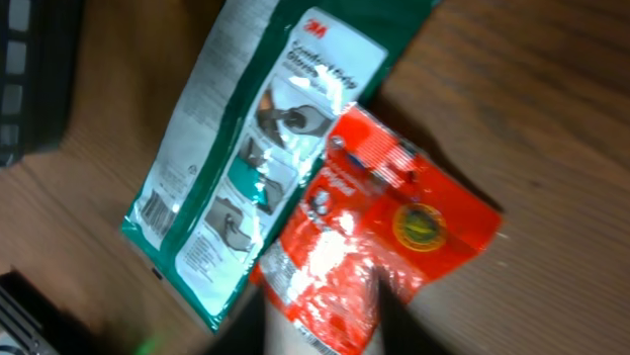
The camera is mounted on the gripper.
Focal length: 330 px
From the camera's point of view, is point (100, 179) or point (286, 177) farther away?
point (100, 179)
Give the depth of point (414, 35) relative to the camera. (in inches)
8.0
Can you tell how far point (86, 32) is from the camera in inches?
12.3
